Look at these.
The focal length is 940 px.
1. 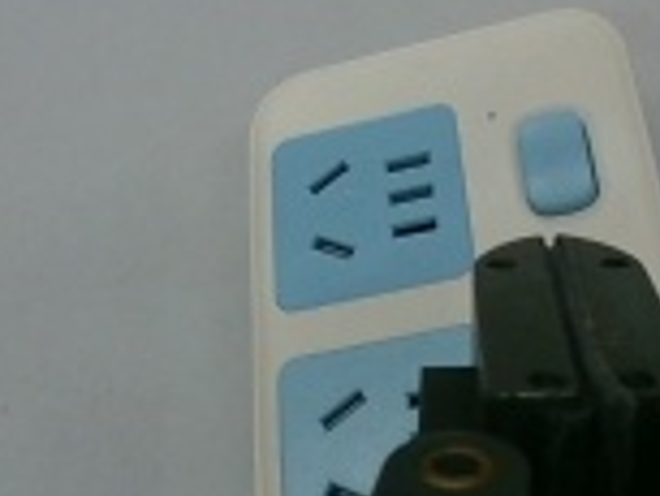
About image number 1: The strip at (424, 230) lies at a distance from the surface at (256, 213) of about three centimetres.
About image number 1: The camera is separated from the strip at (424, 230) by fifteen centimetres.
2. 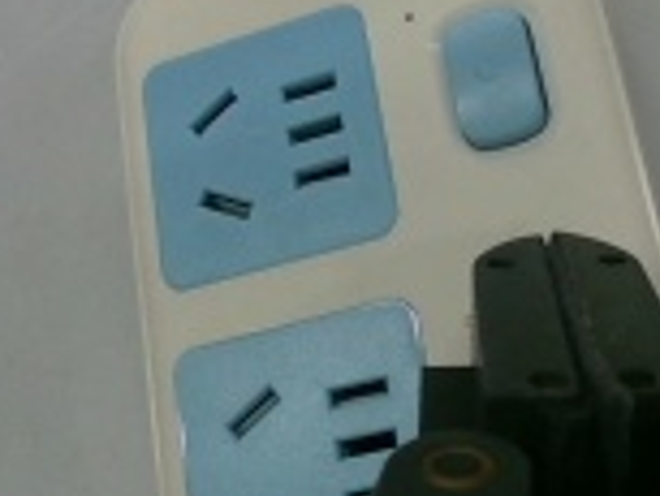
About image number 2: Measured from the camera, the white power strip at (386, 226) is twelve centimetres away.
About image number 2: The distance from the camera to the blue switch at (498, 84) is twelve centimetres.
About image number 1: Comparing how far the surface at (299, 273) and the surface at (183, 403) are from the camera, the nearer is the surface at (299, 273).
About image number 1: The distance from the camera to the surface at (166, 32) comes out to twenty-four centimetres.
